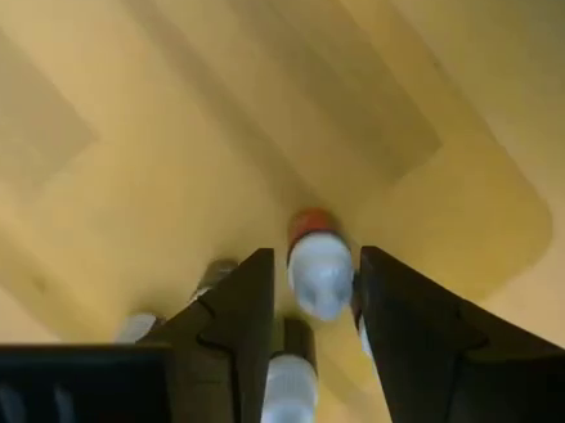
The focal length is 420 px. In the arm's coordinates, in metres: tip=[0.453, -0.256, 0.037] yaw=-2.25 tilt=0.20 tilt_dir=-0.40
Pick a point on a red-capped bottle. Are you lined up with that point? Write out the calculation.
Red-capped bottle: pixel (317, 269)
Where the gripper would land: (321, 268)
Error right in the picture ≈ -0.001 m
Error up in the picture ≈ 0.002 m
Picture right, in the arm's axes = (cos(yaw), sin(yaw)) = (cos(-2.25), sin(-2.25)) = (-0.628, -0.778)
Picture up, in the arm's axes = (-sin(yaw), cos(yaw)) = (0.778, -0.628)
Move = error right × picture right + error up × picture up = -0.001 × (-0.628, -0.778) + 0.002 × (0.778, -0.628) = (0.002, 0.000) m
Target = tip + move = (0.453, -0.256) + (0.002, 0.000) = (0.455, -0.256) m
Length of the move = √(0.002² + 0.000²) = 0.002 m
Lined up (within 0.02 m)? 0.002 < 0.02, so yes
